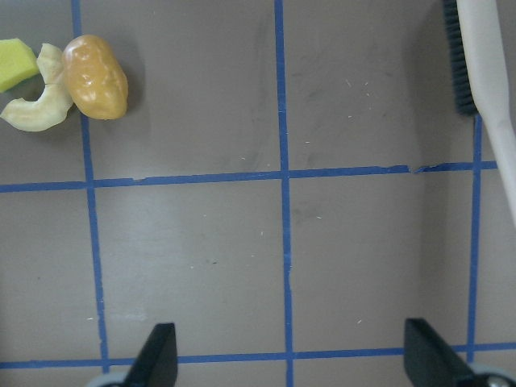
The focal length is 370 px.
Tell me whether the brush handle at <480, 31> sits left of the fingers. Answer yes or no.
no
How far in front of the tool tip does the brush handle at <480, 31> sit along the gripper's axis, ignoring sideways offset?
around 0.257 m
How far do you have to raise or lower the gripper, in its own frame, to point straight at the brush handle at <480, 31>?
0.205 m up
